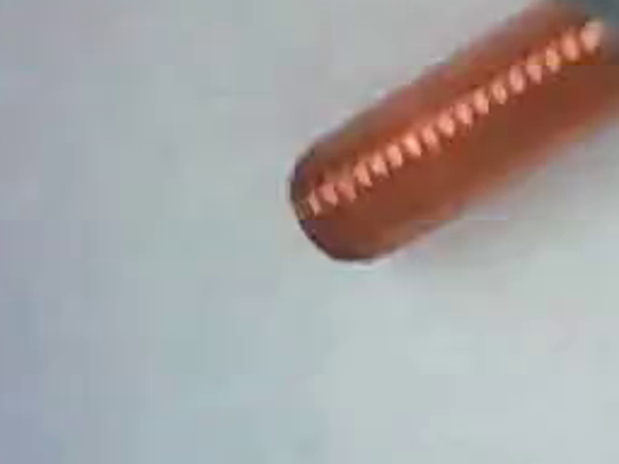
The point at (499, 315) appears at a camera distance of 6.9 inches.
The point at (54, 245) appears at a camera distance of 6.8 inches.
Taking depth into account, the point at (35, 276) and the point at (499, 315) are 2.8 inches apart.
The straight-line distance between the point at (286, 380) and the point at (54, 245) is 1.6 inches.
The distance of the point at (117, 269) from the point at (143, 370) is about 0.6 inches.
